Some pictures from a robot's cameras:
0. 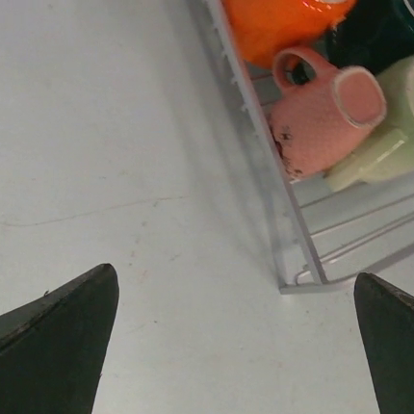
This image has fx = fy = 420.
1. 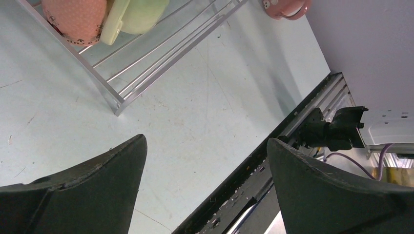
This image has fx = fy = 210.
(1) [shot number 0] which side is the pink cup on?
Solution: right
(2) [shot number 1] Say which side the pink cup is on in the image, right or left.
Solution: left
